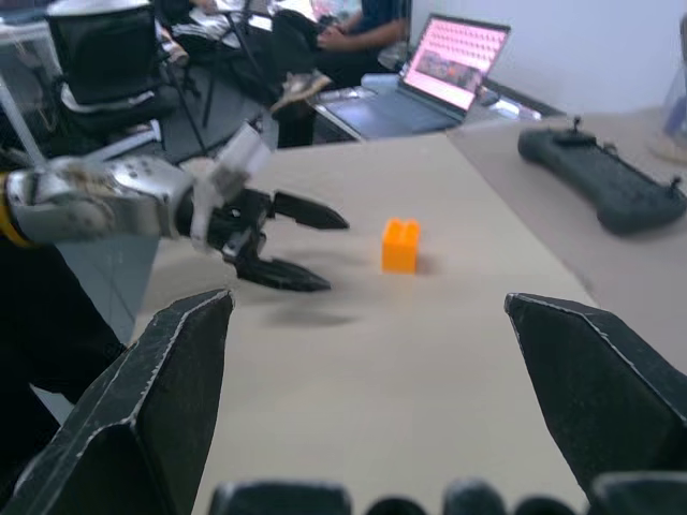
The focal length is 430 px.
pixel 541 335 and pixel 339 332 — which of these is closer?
pixel 541 335

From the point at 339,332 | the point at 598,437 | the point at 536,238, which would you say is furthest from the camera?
the point at 536,238

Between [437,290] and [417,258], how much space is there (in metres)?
0.047

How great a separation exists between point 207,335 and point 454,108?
3.652ft

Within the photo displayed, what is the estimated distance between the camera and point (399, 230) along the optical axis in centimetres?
38.3

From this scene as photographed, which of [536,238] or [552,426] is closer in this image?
[552,426]

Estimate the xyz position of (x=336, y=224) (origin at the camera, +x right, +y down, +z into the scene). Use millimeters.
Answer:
(-2, -31, 402)

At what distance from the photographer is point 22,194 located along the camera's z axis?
0.335 meters

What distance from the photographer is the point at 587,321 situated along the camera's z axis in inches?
2.94

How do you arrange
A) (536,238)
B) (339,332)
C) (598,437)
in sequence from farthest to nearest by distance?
1. (536,238)
2. (339,332)
3. (598,437)

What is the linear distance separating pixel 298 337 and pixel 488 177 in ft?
1.120

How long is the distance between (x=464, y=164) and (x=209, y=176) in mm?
362

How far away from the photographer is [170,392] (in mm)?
65

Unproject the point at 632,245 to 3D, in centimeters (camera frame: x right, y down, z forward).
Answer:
(29.3, -1.3, 42.0)

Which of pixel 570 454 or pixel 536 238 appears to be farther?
pixel 536 238

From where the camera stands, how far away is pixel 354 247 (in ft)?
1.394

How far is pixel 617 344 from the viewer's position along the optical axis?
6.8cm

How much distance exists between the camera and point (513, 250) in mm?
419

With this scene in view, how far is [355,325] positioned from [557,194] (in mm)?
317

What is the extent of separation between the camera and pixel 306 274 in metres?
0.352

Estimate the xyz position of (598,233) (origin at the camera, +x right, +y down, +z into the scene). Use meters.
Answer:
(0.268, -0.026, 0.437)

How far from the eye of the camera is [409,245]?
1.213ft

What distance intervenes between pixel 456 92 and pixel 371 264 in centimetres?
84.2
